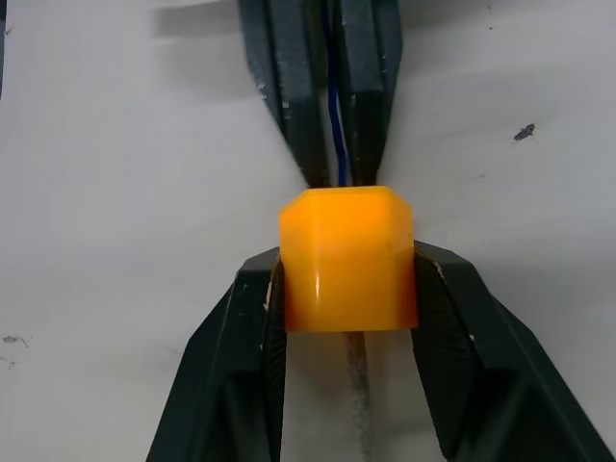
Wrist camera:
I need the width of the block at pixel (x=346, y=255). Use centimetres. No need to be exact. 3
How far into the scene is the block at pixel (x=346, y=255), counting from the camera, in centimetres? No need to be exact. 8
